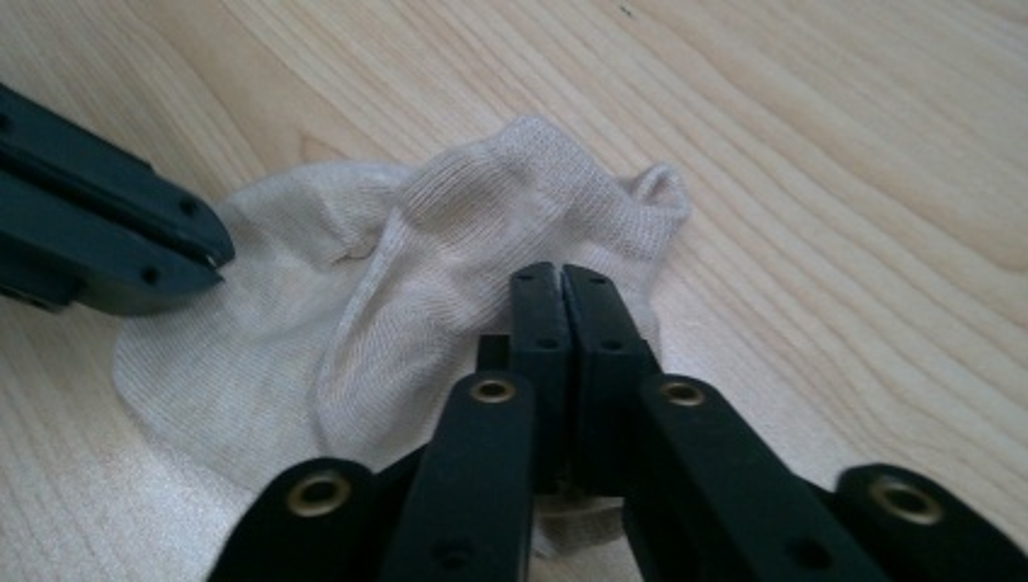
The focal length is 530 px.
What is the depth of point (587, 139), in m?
0.143
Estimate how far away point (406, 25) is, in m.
0.157
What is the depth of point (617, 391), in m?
0.074
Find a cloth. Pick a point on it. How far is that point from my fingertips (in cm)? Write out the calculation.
Where the fingertips would meet: at (554, 321), depth ~ 11.2 cm
Cloth: at (304, 367), depth ~ 8.9 cm
Ahead = object depth - fingertip depth = 8.9 - 11.2 = -2.3 cm
Right of the fingertips ~ -4.4 cm
Down from the fingertips ~ 0.6 cm
Straight-line distance = sqrt(ahead**2 + right**2 + down**2) = sqrt((-2.3)**2 + (-4.4)**2 + 0.6**2) = 5.0 cm
